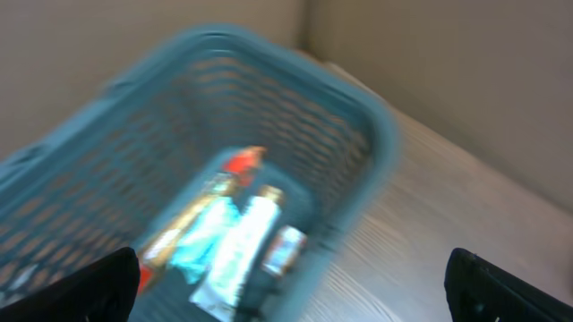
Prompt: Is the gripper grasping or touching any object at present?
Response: No, the gripper does not appear to be holding or touching anything.

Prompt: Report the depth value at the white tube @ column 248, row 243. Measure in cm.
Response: 46.4

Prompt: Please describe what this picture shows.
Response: The picture shows a blurry view of a blue-grey, lattice-sided basket containing several small items in white, turquoise, orange and tan, resting on a brownish surface, with dark gripper tips visible at the lower corners.

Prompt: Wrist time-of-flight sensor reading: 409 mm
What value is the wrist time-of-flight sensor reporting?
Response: 409 mm

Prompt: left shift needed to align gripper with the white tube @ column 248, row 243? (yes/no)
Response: yes

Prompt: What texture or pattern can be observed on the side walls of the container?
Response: The walls bear a grid-like pattern of small openings.

